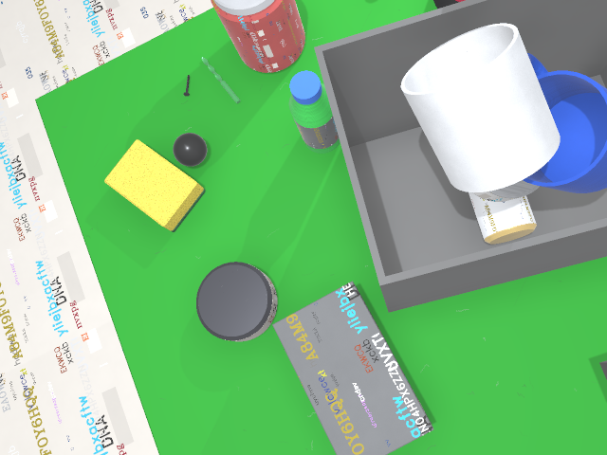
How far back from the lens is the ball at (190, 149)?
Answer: Approximately 0.675 meters.
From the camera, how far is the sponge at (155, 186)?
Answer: 0.676 meters or so.
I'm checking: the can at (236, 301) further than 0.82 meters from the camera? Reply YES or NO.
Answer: NO
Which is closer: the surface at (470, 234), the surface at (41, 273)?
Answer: The surface at (470, 234) is in front.
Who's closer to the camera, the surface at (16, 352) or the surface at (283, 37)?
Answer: The closer one is the surface at (283, 37).
